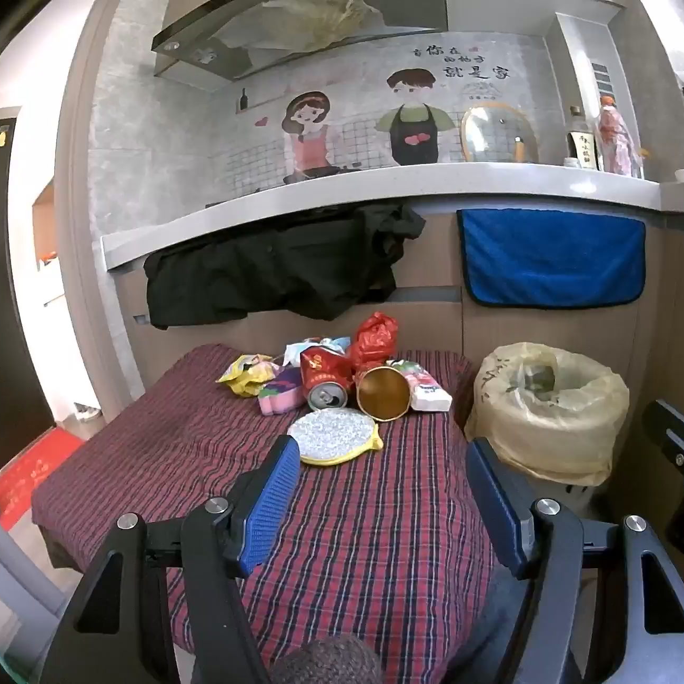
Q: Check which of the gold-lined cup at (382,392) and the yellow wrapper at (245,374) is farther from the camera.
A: The yellow wrapper
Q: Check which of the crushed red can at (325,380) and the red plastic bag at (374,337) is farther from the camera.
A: The red plastic bag
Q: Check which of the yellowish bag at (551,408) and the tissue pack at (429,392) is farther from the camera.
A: The tissue pack
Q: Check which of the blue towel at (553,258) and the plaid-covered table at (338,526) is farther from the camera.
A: The blue towel
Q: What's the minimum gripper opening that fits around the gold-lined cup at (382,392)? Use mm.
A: 68 millimetres
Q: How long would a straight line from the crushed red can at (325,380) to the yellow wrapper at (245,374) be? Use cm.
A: 16.3 centimetres
